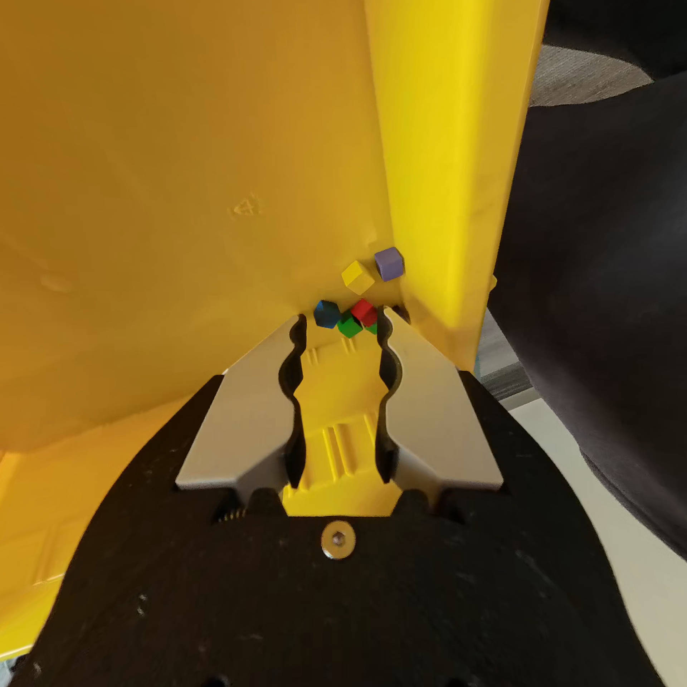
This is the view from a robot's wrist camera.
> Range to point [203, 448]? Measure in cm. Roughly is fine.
7 cm
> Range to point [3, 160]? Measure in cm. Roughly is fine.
8 cm
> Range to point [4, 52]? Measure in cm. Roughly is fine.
7 cm
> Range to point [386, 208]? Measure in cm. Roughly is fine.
12 cm
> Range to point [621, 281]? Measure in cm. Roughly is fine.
17 cm
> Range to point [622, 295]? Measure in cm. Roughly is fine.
17 cm
